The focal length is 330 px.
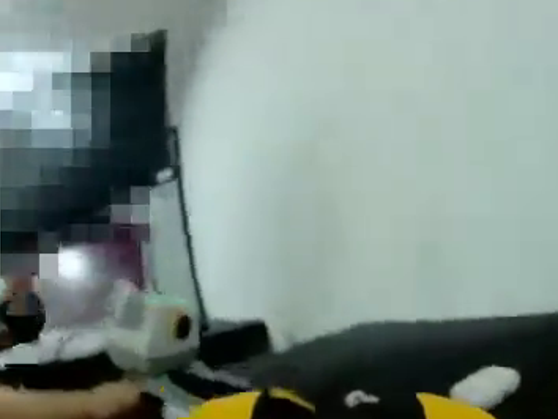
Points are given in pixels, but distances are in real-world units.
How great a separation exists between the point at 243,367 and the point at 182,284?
1868 millimetres

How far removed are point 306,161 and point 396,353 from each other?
60.6 centimetres

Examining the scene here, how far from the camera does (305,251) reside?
3.174 ft

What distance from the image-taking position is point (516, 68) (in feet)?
1.221

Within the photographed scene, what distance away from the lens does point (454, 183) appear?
0.504 metres

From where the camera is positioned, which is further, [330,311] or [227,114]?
[227,114]

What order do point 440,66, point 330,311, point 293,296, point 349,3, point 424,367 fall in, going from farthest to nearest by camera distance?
1. point 293,296
2. point 330,311
3. point 349,3
4. point 440,66
5. point 424,367

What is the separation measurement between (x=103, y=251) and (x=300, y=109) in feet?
2.103

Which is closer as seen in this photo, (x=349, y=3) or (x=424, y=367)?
(x=424, y=367)

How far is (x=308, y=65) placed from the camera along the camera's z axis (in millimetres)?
875

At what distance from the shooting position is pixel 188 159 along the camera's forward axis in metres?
2.234

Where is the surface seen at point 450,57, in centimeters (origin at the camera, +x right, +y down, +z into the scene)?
(28.0, -27.3, 48.0)

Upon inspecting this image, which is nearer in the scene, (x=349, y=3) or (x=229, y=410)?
(x=229, y=410)

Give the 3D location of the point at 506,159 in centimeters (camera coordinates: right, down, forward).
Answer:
(33.3, -8.4, 41.0)

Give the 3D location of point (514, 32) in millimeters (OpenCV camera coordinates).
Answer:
(336, -286, 360)

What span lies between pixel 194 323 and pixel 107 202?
0.473 m

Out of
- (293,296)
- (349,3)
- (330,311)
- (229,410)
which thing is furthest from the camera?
(293,296)

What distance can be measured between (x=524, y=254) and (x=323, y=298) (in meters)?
0.595

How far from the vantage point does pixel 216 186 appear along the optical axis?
169.4cm

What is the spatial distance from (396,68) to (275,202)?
626 mm

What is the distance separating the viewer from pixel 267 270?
1.233 metres

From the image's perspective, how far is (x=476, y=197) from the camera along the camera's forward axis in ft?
1.528

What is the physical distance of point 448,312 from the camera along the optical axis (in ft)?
1.735
